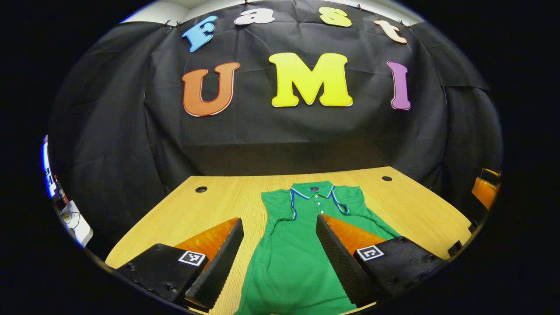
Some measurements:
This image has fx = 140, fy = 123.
Estimate the camera's range to the point at (x=208, y=158). Tell me briefly. 59.5 cm from the camera.
What depth would a depth sensor at the camera report for the point at (x=306, y=239)? Answer in a sentence. I'd say 29.2 cm.
please estimate depth for the point at (x=181, y=103)
Answer in a sentence. It's 50.9 cm away.
camera to the point at (x=279, y=232) distance pls
Tell me briefly. Looks like 31.9 cm.
the depth at the point at (x=328, y=180)? Tell me briefly. Approximately 55.4 cm.
does the point at (x=326, y=86) sit further than 80 cm away from the lens
(Y/N) N.
